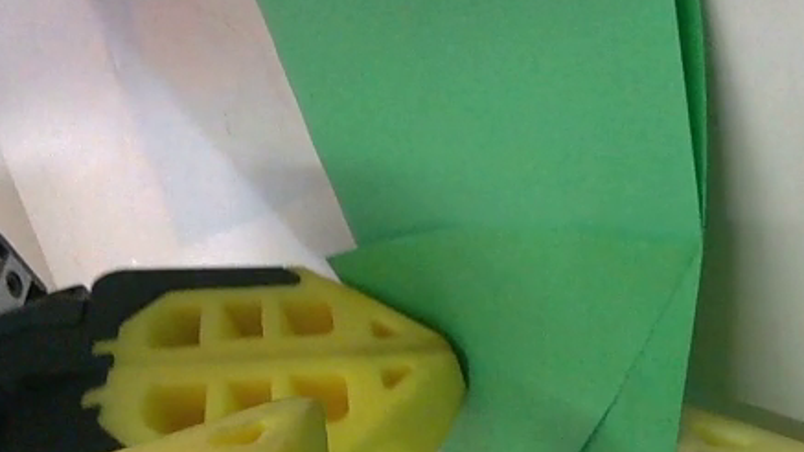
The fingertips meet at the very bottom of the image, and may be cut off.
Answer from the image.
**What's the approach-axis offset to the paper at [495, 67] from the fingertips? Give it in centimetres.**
3.5 centimetres

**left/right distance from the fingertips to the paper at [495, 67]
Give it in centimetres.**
right: 0.2 centimetres

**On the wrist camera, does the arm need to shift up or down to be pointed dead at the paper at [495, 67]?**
up

